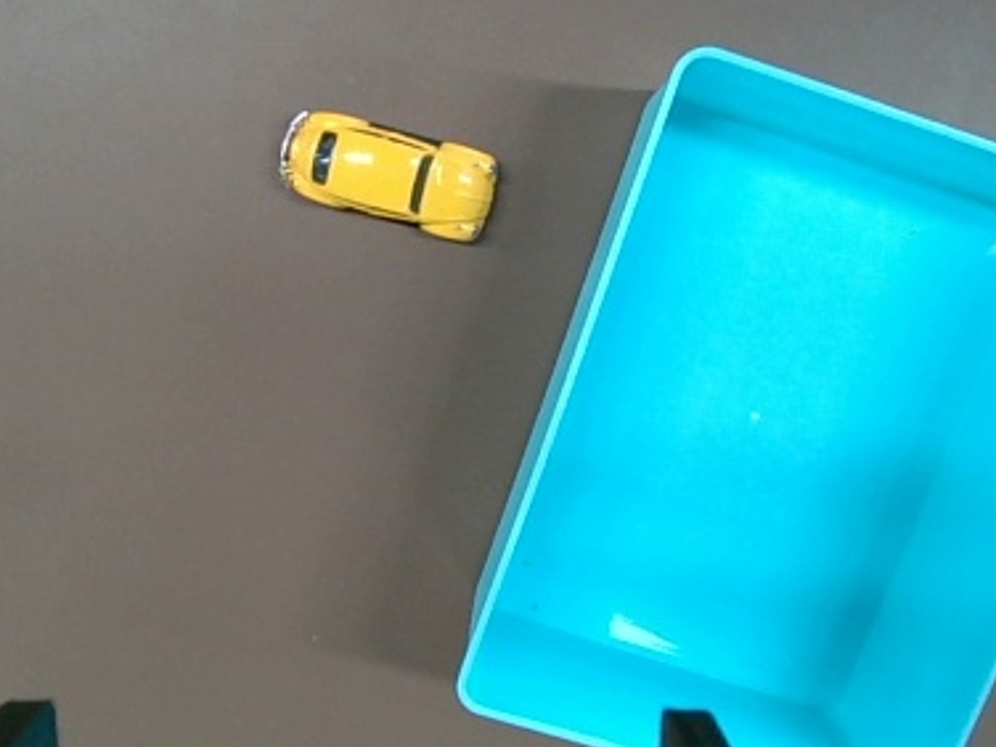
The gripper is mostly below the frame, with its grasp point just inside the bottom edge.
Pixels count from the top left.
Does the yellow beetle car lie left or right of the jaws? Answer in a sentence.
With the gripper as reference, the yellow beetle car sits to the left.
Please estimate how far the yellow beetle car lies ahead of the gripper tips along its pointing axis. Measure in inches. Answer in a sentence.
In the gripper's forward direction, the gap from the tips to the yellow beetle car measures 14.2 inches.
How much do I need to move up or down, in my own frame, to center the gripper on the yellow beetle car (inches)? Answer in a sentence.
Measured in the wrist cam image, the yellow beetle car's vertical distance from the end effector's aim line is 4.6 inches up.
